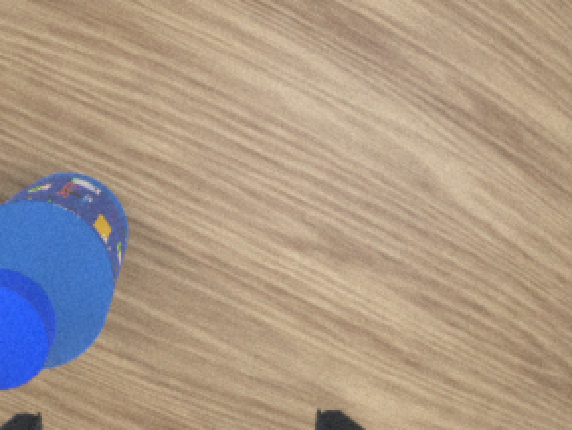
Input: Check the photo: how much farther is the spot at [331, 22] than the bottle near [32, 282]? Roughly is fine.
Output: 11 centimetres
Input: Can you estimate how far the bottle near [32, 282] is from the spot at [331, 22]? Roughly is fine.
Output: 18 centimetres
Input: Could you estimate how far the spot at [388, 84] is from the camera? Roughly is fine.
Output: 26 centimetres
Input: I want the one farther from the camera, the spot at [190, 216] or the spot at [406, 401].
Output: the spot at [406, 401]
